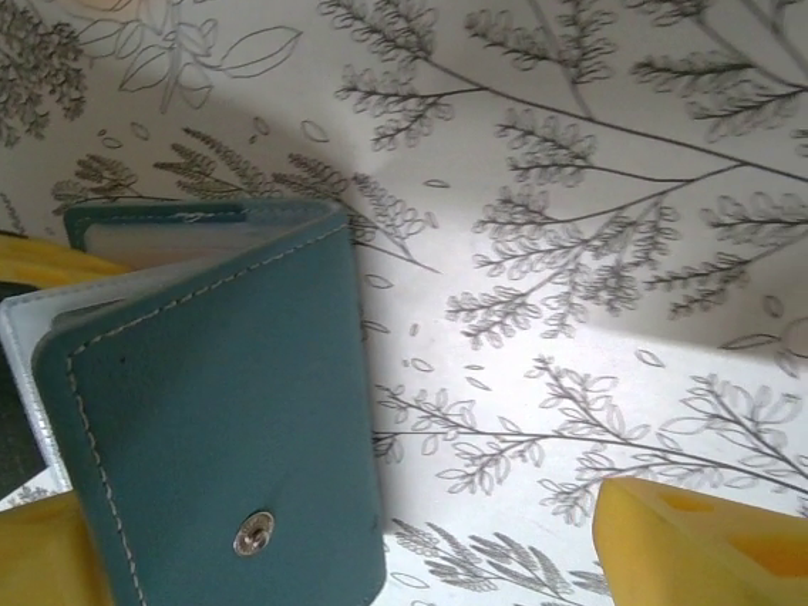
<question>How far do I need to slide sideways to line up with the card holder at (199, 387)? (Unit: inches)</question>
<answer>left: 1.1 inches</answer>
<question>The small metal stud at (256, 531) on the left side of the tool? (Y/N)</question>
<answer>Y</answer>
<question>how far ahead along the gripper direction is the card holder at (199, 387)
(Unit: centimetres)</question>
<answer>0.6 centimetres</answer>
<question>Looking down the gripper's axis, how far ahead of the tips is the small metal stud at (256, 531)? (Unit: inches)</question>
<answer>0.3 inches</answer>
